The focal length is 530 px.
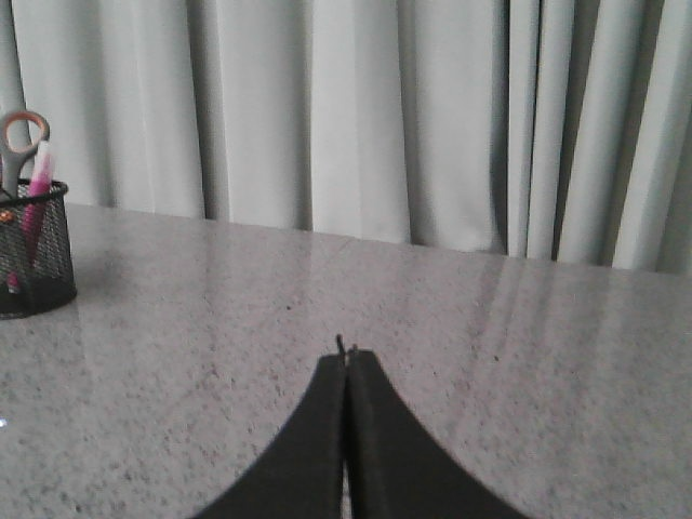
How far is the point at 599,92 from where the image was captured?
571 mm

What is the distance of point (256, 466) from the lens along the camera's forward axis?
73mm

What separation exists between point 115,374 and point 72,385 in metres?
0.024

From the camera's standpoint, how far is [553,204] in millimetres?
612

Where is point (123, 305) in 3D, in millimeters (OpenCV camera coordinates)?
(-187, 47, 441)

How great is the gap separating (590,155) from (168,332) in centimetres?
47.5

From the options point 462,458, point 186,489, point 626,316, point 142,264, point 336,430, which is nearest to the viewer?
point 336,430

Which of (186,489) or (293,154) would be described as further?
(293,154)

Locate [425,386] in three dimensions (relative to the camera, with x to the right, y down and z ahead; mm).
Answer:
(49, 89, 342)

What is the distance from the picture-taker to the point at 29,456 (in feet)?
0.871

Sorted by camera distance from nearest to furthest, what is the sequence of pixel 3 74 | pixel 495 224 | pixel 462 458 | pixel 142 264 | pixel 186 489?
1. pixel 186 489
2. pixel 462 458
3. pixel 142 264
4. pixel 495 224
5. pixel 3 74

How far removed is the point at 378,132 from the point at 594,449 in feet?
1.394

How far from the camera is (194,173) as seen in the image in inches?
28.30

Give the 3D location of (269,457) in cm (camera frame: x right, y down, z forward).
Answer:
(-1.1, 2.9, 7.4)

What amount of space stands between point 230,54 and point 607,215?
482mm

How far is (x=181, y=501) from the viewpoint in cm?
24.3

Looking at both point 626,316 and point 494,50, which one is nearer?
point 626,316

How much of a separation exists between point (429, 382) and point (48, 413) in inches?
8.92

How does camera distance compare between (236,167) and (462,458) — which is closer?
(462,458)

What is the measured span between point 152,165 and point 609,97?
0.564 m

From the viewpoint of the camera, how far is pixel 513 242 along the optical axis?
0.631m

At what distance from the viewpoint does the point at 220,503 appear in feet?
0.210

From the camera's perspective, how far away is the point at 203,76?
0.699 m
